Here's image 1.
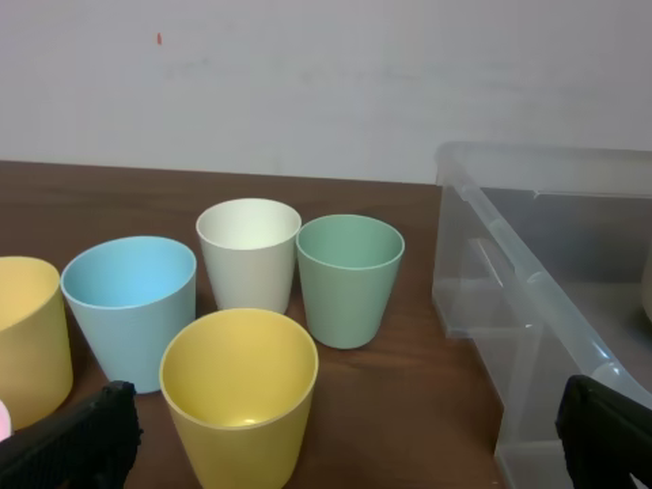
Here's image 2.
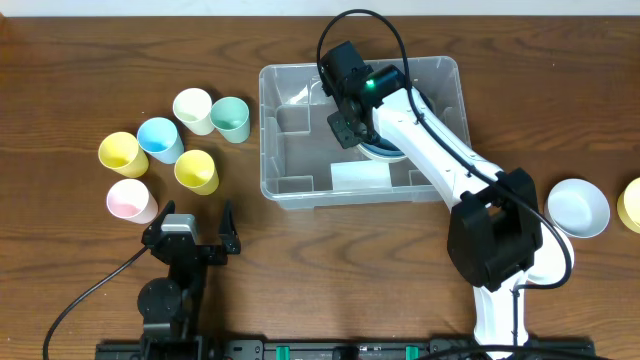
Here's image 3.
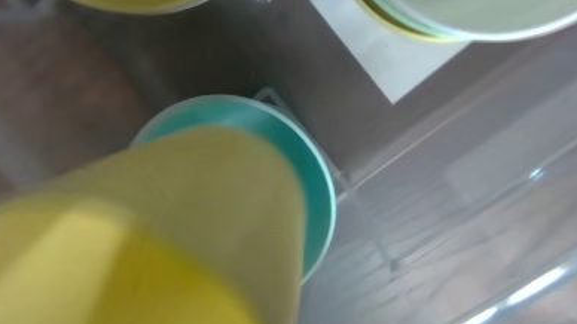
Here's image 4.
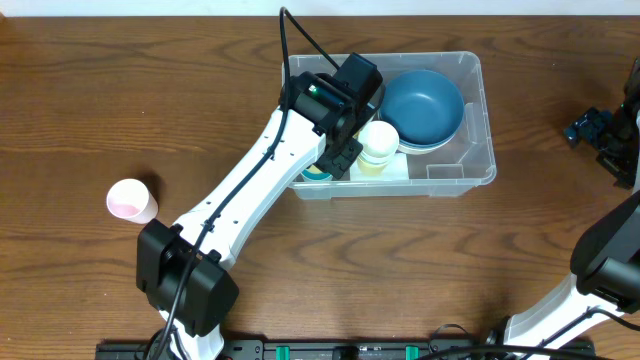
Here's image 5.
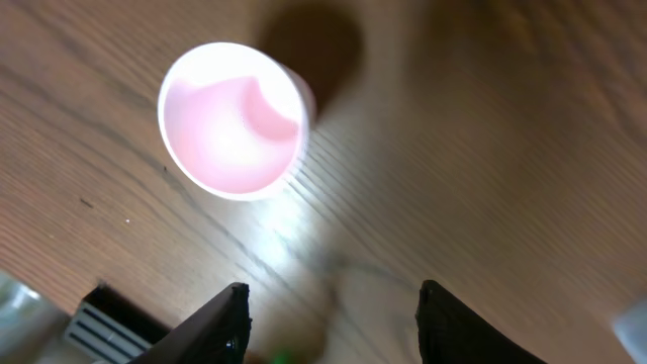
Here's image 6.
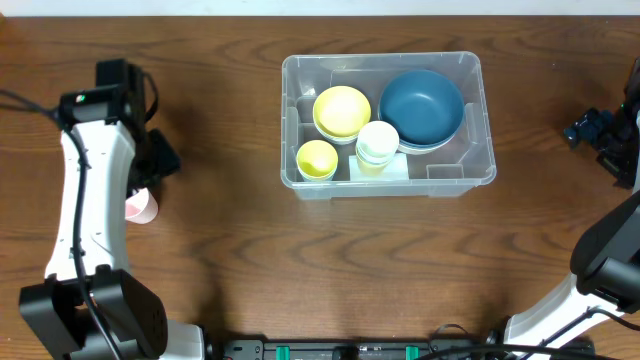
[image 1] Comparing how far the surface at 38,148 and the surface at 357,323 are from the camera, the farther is the surface at 38,148.
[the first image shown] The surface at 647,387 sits 31 centimetres from the camera.
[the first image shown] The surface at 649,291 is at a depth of 34 centimetres.
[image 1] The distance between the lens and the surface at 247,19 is 51 centimetres.
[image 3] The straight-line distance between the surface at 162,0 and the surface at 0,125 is 15 centimetres.
